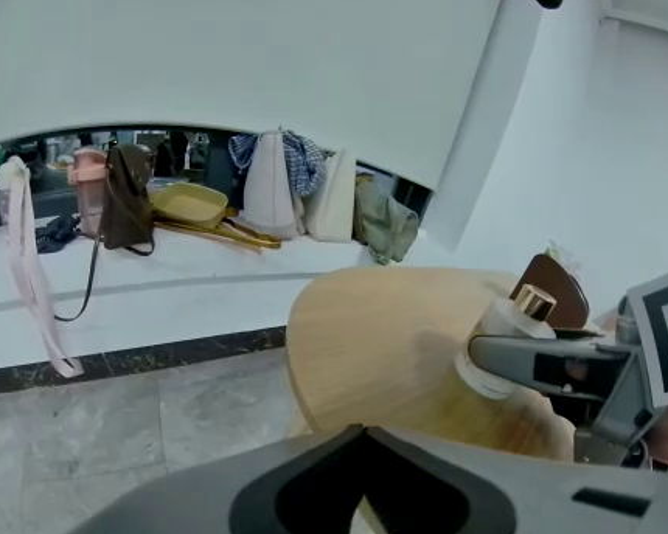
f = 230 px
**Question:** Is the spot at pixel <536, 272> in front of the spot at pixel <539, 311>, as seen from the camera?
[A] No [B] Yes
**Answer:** A

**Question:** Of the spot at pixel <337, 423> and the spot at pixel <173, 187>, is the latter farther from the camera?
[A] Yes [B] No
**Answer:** A

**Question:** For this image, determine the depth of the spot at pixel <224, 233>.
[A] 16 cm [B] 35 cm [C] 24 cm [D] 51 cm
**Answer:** D

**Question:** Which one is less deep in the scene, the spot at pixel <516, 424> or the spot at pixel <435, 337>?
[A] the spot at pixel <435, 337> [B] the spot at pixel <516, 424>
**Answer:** B

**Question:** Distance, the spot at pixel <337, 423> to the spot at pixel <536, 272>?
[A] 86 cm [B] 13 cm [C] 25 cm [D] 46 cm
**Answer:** D

